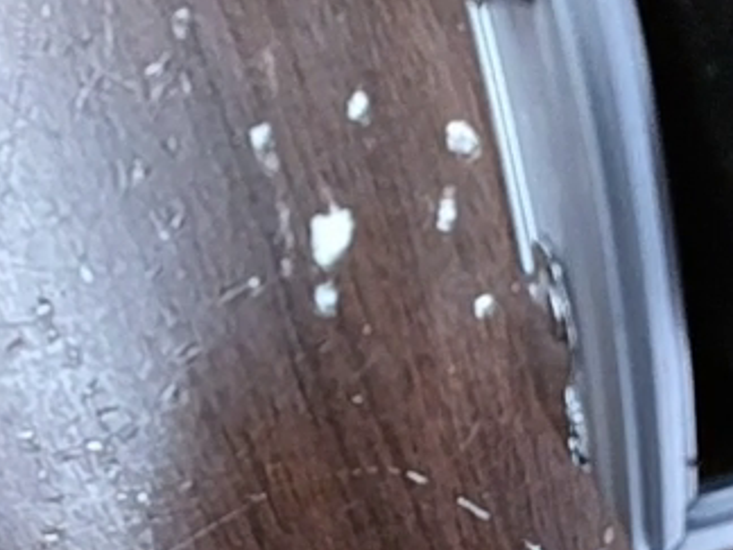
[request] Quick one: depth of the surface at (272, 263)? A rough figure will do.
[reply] Around 74 millimeters.
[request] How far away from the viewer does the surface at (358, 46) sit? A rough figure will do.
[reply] Close to 70 millimeters.
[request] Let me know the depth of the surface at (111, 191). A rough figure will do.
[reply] Its depth is about 72 millimeters.
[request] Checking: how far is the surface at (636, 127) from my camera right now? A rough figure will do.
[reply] The camera is 39 millimeters from the surface at (636, 127).
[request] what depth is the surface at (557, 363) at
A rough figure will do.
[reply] I'd say 77 millimeters.
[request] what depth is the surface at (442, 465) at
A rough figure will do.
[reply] Roughly 79 millimeters from the viewpoint.
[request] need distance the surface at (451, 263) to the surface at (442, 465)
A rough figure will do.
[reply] The distance is about 22 millimeters.
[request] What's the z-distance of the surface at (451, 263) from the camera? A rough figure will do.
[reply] Maybe 75 millimeters.
